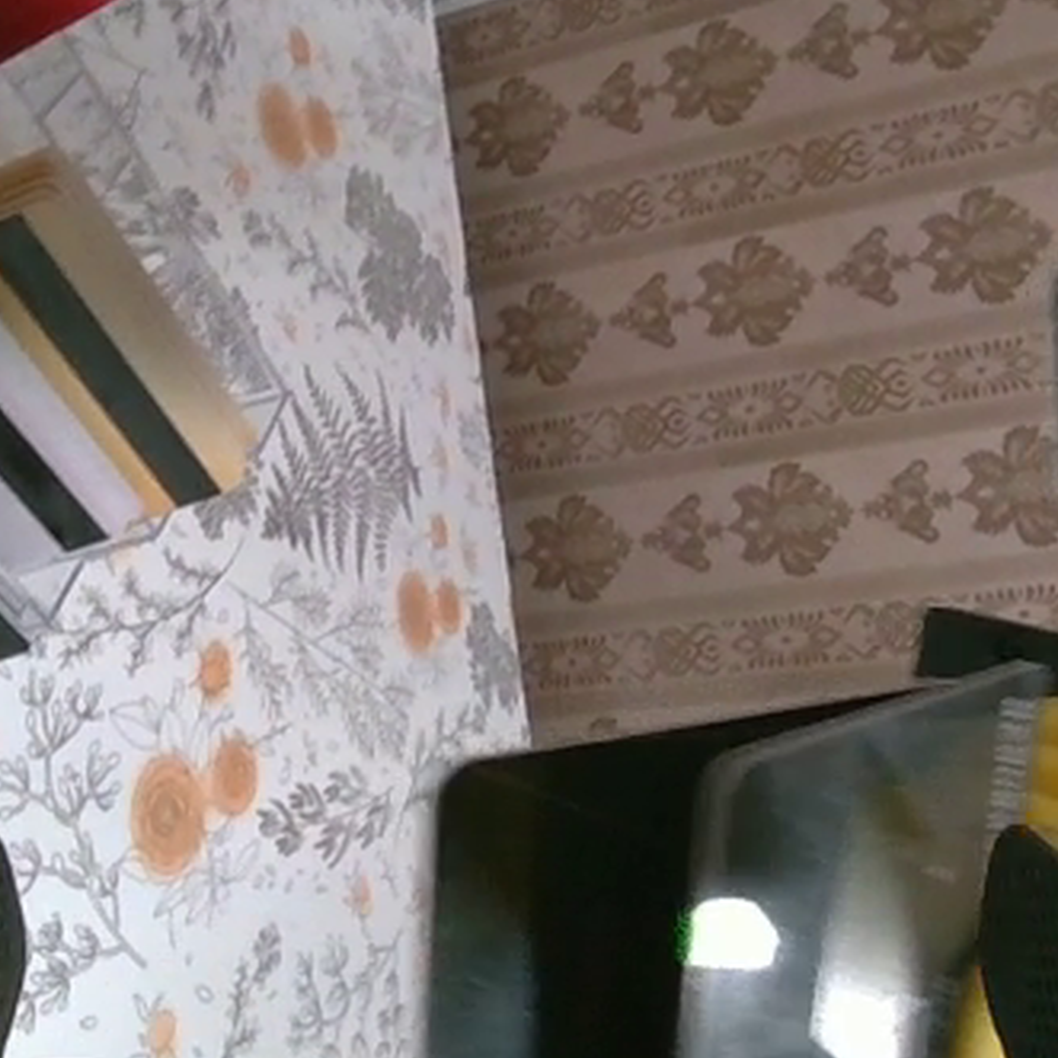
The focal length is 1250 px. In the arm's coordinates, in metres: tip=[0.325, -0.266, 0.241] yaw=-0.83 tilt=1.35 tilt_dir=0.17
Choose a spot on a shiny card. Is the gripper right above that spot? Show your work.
Shiny card: pixel (864, 925)
Going straight down, the gripper lands at: (498, 886)
Offset right in the picture ~ 0.017 m
Offset up in the picture ~ -0.002 m
Picture right, in the arm's axes = (cos(yaw), sin(yaw)) = (cos(-0.83), sin(-0.83)) = (0.675, -0.738)
Picture up, in the arm's axes = (-sin(yaw), cos(yaw)) = (0.738, 0.675)
Move = offset right * picture right + offset up * picture up = 0.017 * (0.675, -0.738) + (-0.002) * (0.738, 0.675) = (0.010, -0.014) m
Goal = tip + move = (0.325, -0.266) + (0.010, -0.014) = (0.335, -0.280) m
Distance to move = sqrt(0.010**2 + (-0.014)**2) = 0.017 m
Lined up (within 0.02 m)? 0.017 < 0.02, so yes
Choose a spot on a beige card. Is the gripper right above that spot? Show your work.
Beige card: pixel (129, 346)
Going straight down, the gripper lands at: (498, 886)
Offset right in the picture ~ 0.090 m, ignoring height (the point only appears left of the landing spot because of the viewpoint)
Offset up in the picture ~ 0.136 m
Picture right, in the arm's axes = (cos(yaw), sin(yaw)) = (cos(-0.83), sin(-0.83)) = (0.675, -0.738)
Picture up, in the arm's axes = (-sin(yaw), cos(yaw)) = (0.738, 0.675)
Move = offset right * picture right + offset up * picture up = 0.090 * (0.675, -0.738) + 0.136 * (0.738, 0.675) = (0.161, 0.025) m
Goal = tip + move = (0.325, -0.266) + (0.161, 0.025) = (0.486, -0.241) m
Distance to move = sqrt(0.161**2 + 0.025**2) = 0.163 m
Lined up (within 0.02 m)? 0.163 >= 0.02, so no
